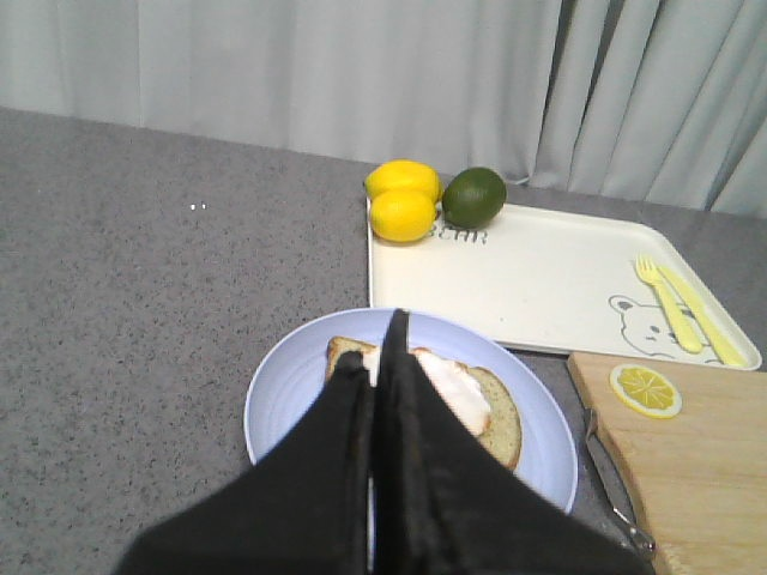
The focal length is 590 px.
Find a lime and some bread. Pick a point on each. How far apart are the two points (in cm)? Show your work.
Lime: at (475, 194), depth ≈ 65.6 cm
Bread: at (501, 437), depth ≈ 40.6 cm
Offset in the image plane ≈ 19.7 cm
Depth offset = 65.6 - 40.6 = 25.0 cm
Total distance = sqrt(offset in the image plane^2 + depth offset^2) = sqrt(19.7^2 + 25.0^2) = 31.8 cm
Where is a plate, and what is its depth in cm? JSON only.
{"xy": [289, 377], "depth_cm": 42.9}
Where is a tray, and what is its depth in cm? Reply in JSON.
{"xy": [544, 280], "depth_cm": 62.8}
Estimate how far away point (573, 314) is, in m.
0.58
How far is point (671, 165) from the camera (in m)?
0.84
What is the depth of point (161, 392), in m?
0.42
